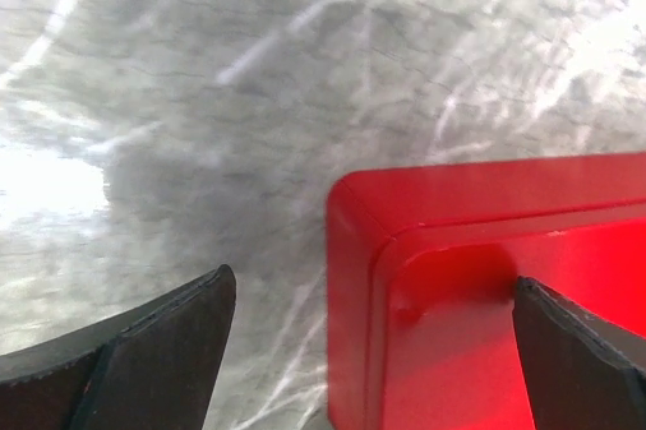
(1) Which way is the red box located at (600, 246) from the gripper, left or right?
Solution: right
